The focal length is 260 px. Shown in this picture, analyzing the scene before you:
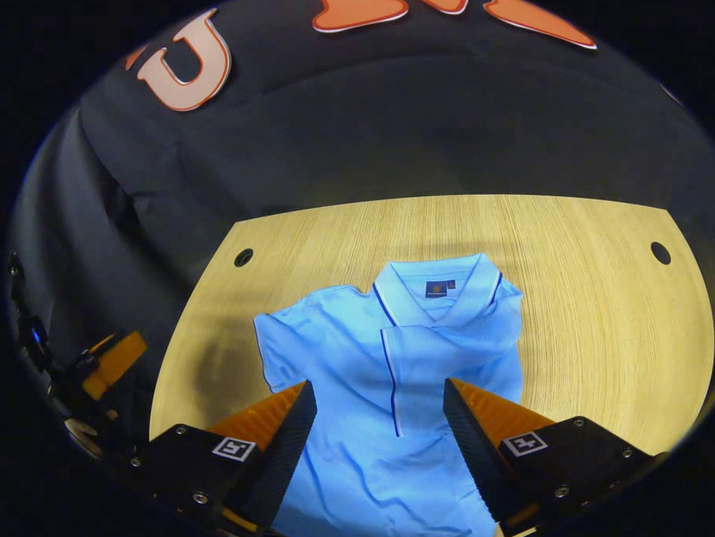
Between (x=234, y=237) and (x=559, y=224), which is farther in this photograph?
(x=234, y=237)

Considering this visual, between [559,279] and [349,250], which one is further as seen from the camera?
[349,250]

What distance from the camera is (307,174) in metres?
0.464

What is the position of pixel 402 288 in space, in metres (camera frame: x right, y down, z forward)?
(0.062, 0.031, 0.339)

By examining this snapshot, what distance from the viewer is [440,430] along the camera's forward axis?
19.6 centimetres

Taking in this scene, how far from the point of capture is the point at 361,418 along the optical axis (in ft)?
0.767

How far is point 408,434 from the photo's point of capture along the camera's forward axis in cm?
20.5

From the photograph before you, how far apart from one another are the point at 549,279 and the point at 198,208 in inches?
30.44

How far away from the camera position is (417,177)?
0.427 meters

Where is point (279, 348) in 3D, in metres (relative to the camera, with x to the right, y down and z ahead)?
(-0.118, 0.133, 0.344)

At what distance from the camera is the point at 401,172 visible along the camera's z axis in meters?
0.421

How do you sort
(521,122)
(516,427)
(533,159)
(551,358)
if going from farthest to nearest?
(533,159), (521,122), (551,358), (516,427)

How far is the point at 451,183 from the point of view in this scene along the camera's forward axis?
0.419 m

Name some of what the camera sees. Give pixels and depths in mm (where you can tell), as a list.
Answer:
- black cloth booth wall [371, 131]: 344 mm
- shirt [402, 382]: 248 mm
- worktop [598, 304]

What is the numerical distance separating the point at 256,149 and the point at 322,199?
194mm

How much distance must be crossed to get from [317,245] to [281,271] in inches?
3.47

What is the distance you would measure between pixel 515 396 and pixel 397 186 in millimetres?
435

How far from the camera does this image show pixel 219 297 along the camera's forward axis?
0.482 m
